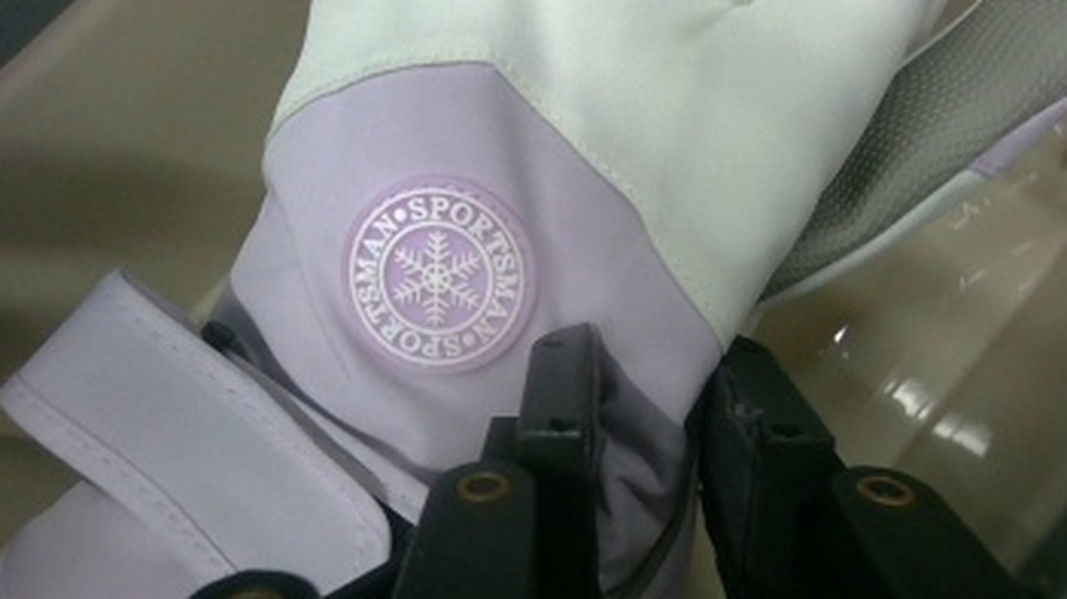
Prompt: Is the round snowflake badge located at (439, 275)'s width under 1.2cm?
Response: No

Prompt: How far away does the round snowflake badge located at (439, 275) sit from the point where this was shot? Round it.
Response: 9cm

